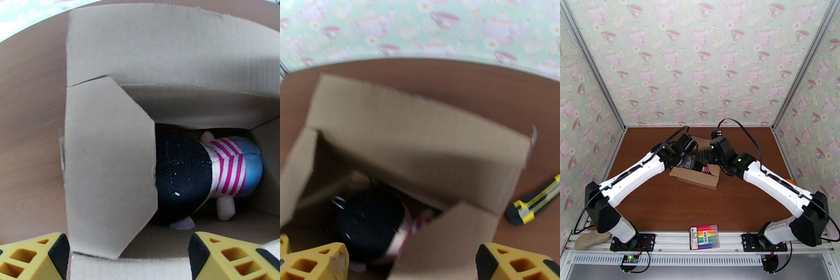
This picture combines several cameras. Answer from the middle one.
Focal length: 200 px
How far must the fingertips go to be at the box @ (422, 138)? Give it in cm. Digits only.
9.4
